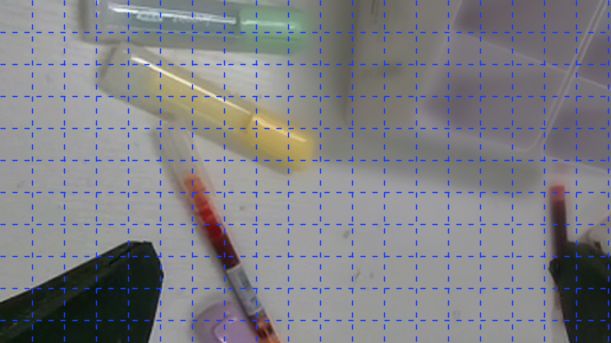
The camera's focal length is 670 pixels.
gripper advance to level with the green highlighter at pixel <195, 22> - 19.4cm
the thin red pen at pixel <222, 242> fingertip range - 22.1cm
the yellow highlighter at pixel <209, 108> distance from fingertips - 21.9cm
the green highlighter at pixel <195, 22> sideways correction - left: 8.9cm
